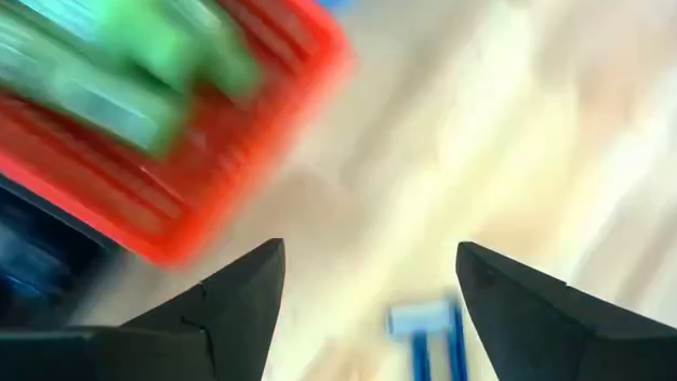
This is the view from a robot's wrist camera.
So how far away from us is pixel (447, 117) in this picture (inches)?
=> 10.1 inches.
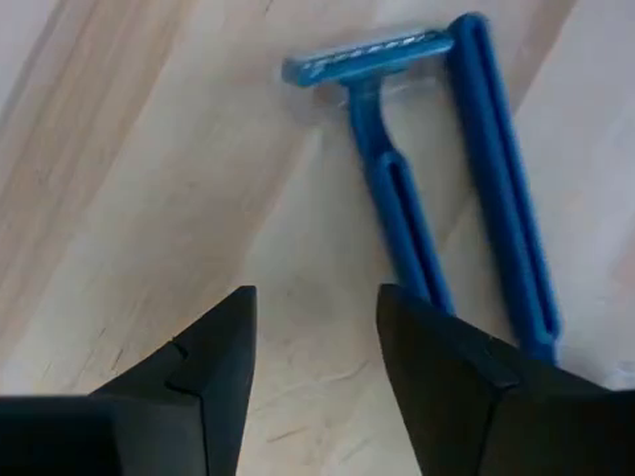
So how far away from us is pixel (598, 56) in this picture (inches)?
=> 4.8 inches.
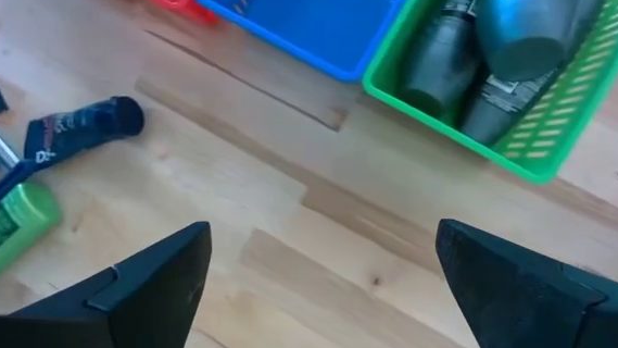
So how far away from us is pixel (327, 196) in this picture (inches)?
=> 9.9 inches.
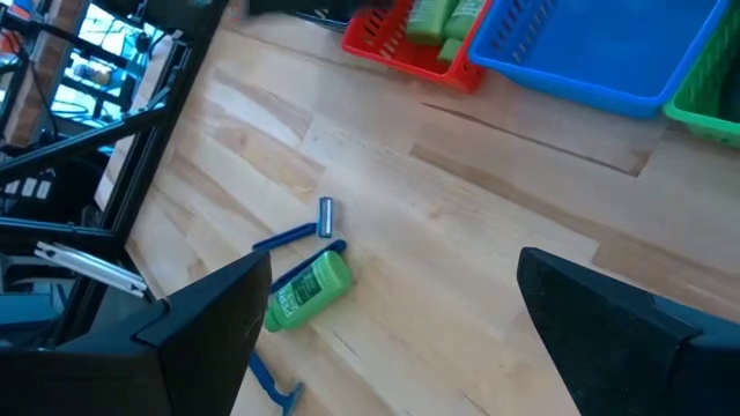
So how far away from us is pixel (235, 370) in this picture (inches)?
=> 3.3 inches.
